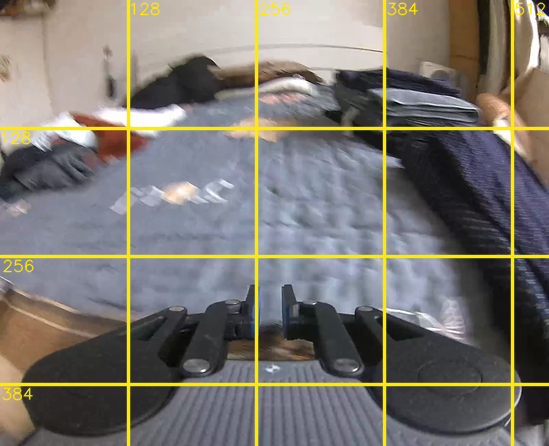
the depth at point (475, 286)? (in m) Somewhere near 0.200 metres.
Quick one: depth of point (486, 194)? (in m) The depth is 0.236 metres.
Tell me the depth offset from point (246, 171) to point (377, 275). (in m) About -0.204 metres.
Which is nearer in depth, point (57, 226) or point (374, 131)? Point (57, 226).
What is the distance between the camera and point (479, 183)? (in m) Looks like 0.248 metres.
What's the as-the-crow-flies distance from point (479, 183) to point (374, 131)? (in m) Roughly 0.313 metres.
